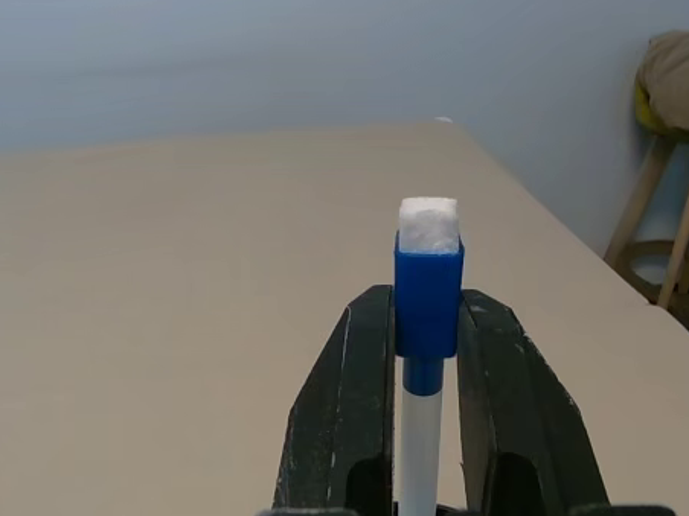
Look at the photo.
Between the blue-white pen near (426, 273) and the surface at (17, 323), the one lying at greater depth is the surface at (17, 323).
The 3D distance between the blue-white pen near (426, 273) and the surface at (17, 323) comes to 0.491 metres.
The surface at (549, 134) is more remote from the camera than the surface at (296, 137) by 0.489 metres.
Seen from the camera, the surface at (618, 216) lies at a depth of 1.568 metres.
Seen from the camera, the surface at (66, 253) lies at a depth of 0.618 metres.
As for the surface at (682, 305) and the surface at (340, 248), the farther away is the surface at (682, 305).
